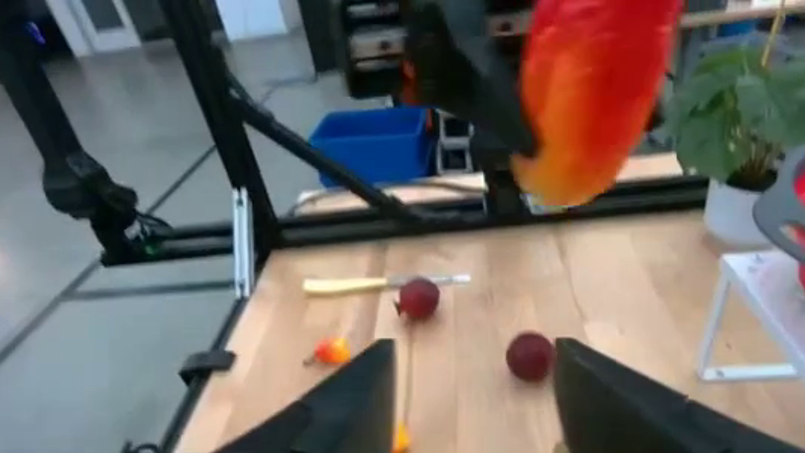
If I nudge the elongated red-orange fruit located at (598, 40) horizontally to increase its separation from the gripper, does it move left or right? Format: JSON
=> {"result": "right"}
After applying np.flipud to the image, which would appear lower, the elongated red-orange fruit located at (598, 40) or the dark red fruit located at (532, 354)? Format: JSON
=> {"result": "the elongated red-orange fruit"}
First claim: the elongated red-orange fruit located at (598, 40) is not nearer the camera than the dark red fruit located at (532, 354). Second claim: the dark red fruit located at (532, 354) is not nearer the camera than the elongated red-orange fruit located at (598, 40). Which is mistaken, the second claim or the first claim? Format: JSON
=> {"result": "the first claim"}
